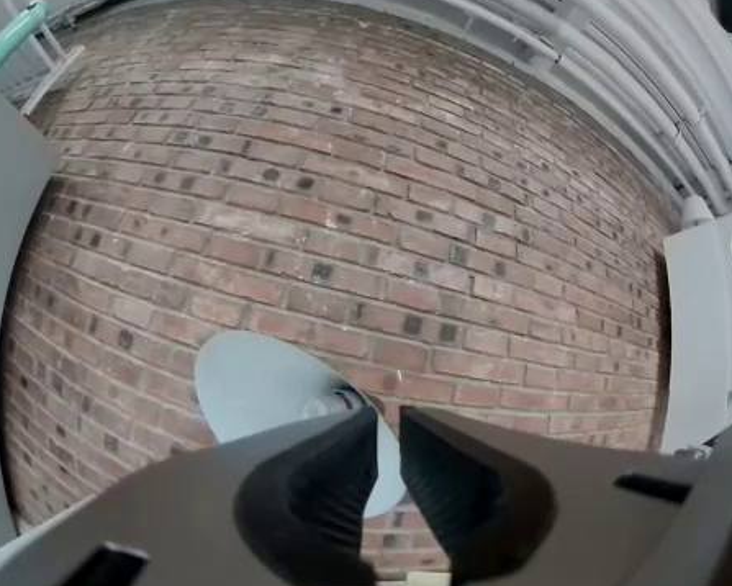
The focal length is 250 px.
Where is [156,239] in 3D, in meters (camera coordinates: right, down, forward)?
(-0.435, -0.108, 0.426)

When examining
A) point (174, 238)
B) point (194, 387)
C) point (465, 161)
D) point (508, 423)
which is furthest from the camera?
point (465, 161)

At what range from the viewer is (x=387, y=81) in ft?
1.94

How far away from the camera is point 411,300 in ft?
1.59

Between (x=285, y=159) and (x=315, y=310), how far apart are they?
340 millimetres

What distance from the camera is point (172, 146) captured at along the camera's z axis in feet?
1.52

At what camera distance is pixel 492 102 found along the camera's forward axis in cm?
65.0

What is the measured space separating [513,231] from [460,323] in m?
0.29

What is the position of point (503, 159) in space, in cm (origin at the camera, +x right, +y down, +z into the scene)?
(39.3, -38.9, 59.9)

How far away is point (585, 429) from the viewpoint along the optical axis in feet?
1.63

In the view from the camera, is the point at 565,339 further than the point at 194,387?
Yes

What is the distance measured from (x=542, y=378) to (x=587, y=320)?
0.814 feet

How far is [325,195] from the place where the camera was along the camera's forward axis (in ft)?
1.63

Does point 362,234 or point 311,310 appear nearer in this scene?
point 311,310

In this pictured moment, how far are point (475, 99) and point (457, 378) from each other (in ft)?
2.79

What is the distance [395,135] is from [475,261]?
14.62 inches

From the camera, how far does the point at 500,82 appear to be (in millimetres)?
692

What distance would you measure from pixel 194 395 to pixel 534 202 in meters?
0.94

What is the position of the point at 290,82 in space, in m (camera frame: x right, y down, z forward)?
(-0.214, -0.570, 0.539)

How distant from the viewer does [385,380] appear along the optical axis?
0.45m

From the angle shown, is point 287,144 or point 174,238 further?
point 287,144

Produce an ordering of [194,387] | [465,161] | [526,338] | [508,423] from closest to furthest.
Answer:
1. [194,387]
2. [508,423]
3. [526,338]
4. [465,161]

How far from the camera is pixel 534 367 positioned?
0.50m
